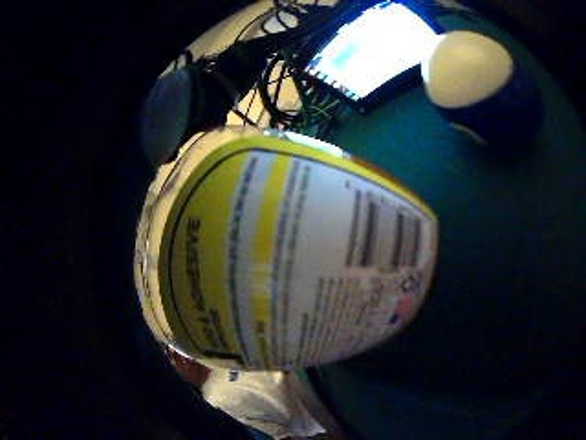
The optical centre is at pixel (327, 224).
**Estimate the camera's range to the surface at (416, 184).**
83 millimeters

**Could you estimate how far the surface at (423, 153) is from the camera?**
78 millimeters

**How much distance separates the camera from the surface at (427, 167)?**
76 millimeters

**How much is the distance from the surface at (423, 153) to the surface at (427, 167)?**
13 millimeters

